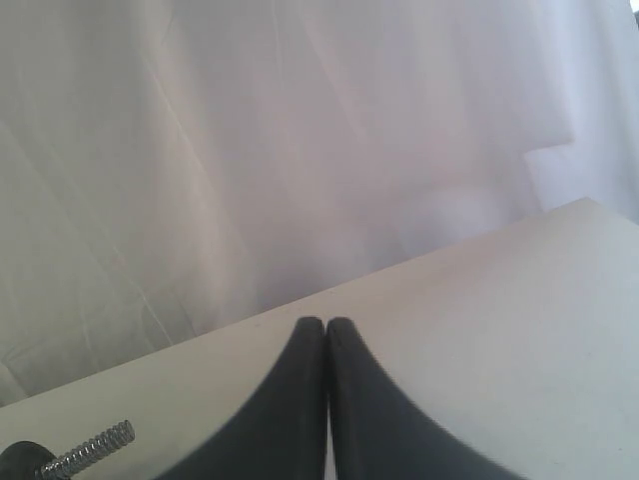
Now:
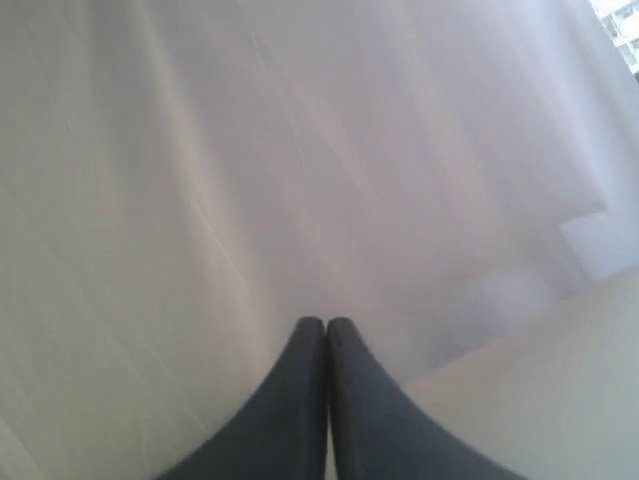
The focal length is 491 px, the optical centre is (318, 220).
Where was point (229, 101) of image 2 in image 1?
out of view
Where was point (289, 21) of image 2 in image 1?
out of view
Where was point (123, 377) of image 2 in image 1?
[64, 249]
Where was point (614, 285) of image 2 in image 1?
[564, 216]
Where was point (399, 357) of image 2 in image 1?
[348, 261]
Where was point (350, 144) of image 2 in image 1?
[331, 34]
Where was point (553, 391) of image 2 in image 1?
[490, 306]
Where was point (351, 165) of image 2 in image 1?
[328, 58]
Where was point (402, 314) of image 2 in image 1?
[358, 221]
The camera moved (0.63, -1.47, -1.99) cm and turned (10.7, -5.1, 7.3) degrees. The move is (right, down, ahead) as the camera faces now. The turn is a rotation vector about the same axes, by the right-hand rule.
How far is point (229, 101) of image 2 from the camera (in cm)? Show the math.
In image 1: out of view, so can't triangulate
Depth by eye ≈ 70.4 cm
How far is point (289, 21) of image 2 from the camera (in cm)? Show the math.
In image 1: out of view, so can't triangulate
Depth by eye ≈ 69.7 cm
